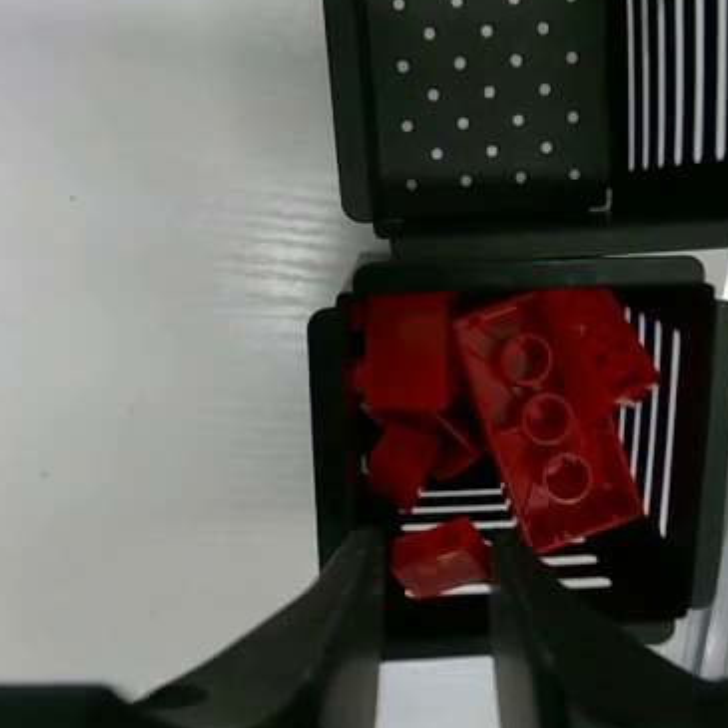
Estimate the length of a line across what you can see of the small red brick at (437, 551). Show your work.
Physical size ~ 1.2 cm
Edge pixels: (431, 528), (449, 591)
Apparent size = sqrt((449 - 431)**2 + (591 - 528)**2) = 66 px
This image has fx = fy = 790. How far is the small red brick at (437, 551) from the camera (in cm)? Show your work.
Distance from the camera = focal length * physical size / apparent size = 790 * 1.2 / 66 = 14.4 cm
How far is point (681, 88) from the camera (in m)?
0.18
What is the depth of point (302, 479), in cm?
26.9
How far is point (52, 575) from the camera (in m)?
0.27
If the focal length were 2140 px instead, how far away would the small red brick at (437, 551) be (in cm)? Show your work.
Distance from the camera = focal length * physical size / apparent size = 2140 * 1.2 / 66 = 38.9 cm
